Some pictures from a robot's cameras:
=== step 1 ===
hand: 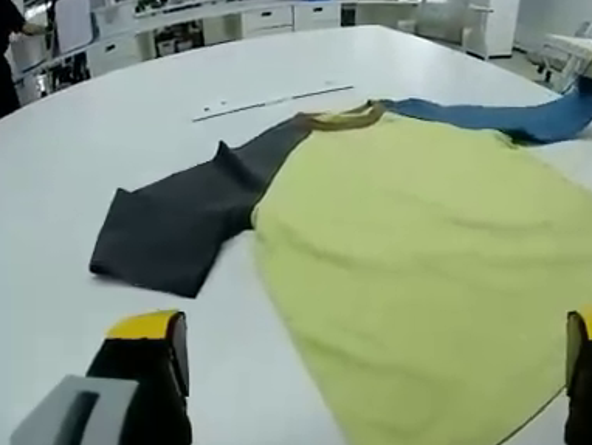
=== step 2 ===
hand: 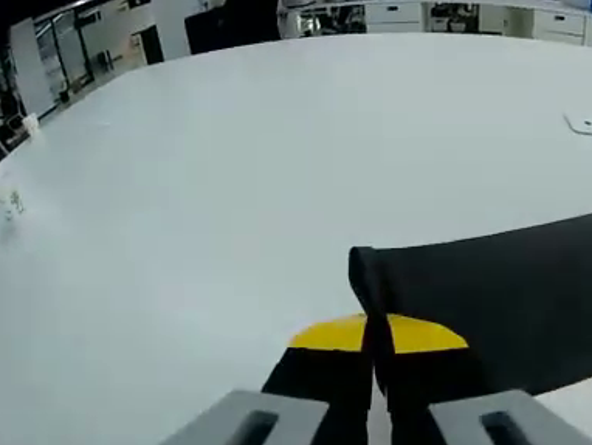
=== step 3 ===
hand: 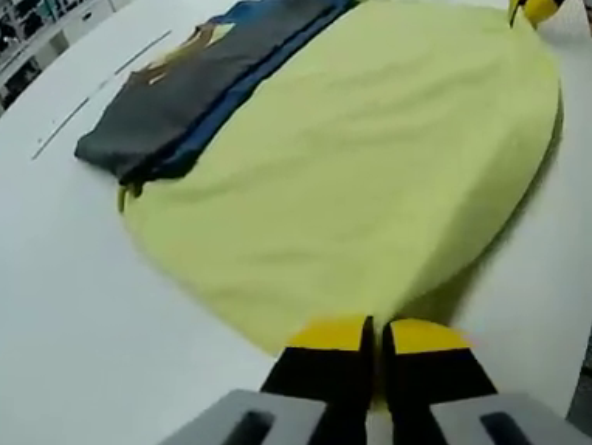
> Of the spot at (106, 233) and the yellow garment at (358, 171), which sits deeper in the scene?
The spot at (106, 233).
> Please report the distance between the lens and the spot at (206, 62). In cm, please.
Approximately 30.8 centimeters.
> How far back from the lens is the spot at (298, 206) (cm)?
Approximately 18.1 centimeters.
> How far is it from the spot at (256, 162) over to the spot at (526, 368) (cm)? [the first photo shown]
Approximately 33.5 centimeters.
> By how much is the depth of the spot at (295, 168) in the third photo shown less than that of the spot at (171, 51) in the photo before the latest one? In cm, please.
223.2 centimeters.
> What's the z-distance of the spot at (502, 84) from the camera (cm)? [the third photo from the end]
Approximately 54.5 centimeters.
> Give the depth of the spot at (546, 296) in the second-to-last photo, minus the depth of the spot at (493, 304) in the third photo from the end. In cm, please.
-3.8 centimeters.
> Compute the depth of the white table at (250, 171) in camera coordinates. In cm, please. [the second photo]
Approximately 37.5 centimeters.
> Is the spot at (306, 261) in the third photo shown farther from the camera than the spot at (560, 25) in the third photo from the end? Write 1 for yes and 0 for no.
0
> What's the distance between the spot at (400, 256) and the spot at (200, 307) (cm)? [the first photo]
Approximately 16.1 centimeters.
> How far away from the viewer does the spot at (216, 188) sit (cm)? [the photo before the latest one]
Approximately 36.4 centimeters.
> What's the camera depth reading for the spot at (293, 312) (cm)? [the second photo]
Approximately 22.3 centimeters.
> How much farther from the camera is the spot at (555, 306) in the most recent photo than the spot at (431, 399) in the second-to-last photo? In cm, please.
5.0 centimeters.
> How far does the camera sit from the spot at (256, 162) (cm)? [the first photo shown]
Approximately 37.8 centimeters.
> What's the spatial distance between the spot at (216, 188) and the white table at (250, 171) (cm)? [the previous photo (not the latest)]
Approximately 4.5 centimeters.
